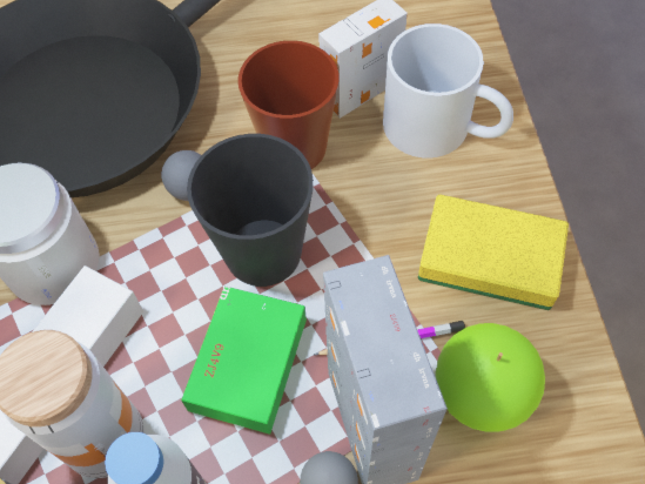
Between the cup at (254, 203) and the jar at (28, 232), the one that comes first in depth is the jar.
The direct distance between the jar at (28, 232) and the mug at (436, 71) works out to 0.375 metres.
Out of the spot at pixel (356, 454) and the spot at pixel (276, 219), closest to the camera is the spot at pixel (356, 454).
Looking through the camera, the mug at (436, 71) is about 0.686 metres away.
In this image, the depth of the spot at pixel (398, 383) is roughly 0.398 metres.
